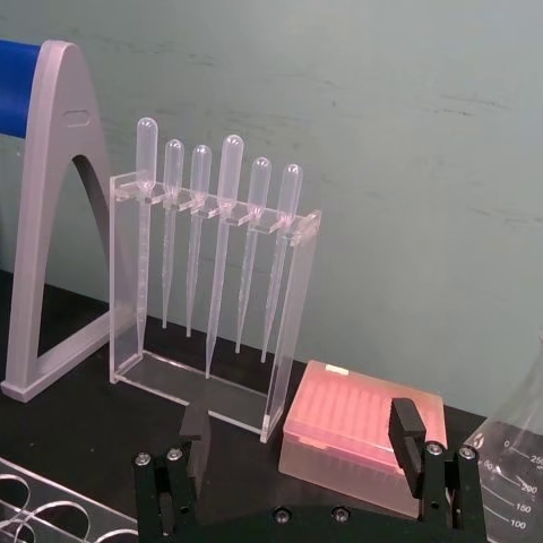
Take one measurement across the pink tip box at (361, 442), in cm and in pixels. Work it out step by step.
Actual span ~ 9.2 cm
Edges: (345, 493), (382, 380)
Span in the image = sqrt((382 - 345)**2 + (493 - 380)**2) = 119 px
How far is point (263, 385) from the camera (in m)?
0.443
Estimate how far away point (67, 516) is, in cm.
28.3
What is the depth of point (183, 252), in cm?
79.4
